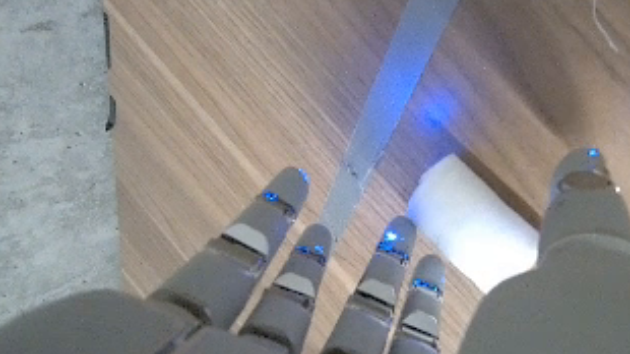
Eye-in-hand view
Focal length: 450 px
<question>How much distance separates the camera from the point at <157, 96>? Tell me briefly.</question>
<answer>The distance from the camera to the point at <157, 96> is 16.4 in.</answer>
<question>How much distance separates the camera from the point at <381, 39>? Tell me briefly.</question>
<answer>The distance from the camera to the point at <381, 39> is 8.6 in.</answer>
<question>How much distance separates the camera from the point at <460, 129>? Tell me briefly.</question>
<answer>The distance from the camera to the point at <460, 129> is 7.9 in.</answer>
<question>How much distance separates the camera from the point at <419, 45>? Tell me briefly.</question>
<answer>The distance from the camera to the point at <419, 45> is 8.0 in.</answer>
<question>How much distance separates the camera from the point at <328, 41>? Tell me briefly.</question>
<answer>The distance from the camera to the point at <328, 41> is 9.7 in.</answer>
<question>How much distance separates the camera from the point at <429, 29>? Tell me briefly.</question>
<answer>The distance from the camera to the point at <429, 29> is 7.7 in.</answer>
